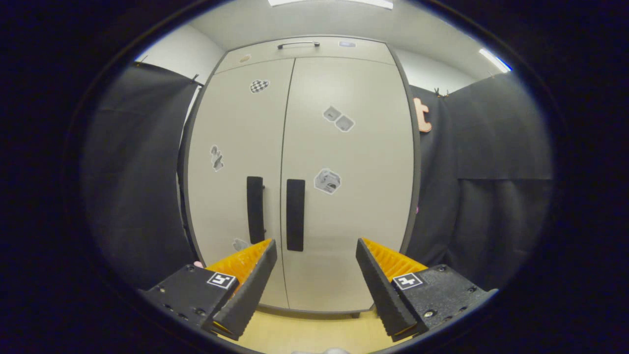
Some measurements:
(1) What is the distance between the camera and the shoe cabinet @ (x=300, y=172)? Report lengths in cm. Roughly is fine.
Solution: 28
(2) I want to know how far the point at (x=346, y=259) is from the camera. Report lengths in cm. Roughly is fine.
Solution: 29
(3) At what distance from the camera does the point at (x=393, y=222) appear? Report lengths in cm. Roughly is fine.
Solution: 27
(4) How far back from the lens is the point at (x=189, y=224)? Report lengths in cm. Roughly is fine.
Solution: 30
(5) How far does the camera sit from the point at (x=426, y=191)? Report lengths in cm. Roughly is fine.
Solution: 77
